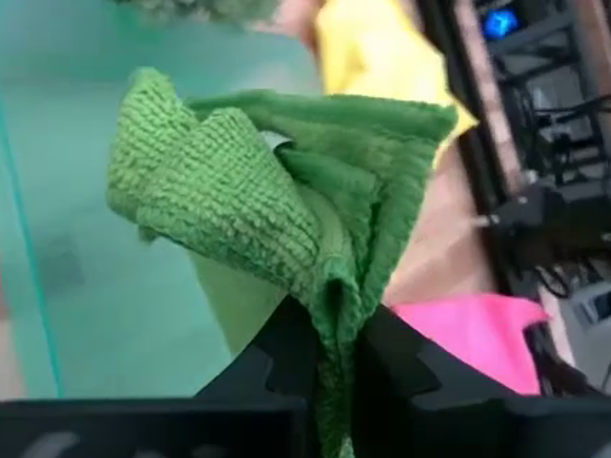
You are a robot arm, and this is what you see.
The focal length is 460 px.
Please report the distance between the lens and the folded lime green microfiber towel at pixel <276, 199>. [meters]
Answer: 0.095 meters
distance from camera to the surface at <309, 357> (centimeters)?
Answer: 7.0 centimeters
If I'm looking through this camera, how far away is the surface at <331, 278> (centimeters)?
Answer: 8.6 centimeters
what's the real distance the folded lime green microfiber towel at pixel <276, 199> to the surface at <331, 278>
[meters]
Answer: 0.020 meters
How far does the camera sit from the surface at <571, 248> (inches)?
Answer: 20.7 inches
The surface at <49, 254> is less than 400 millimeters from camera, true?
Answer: Yes
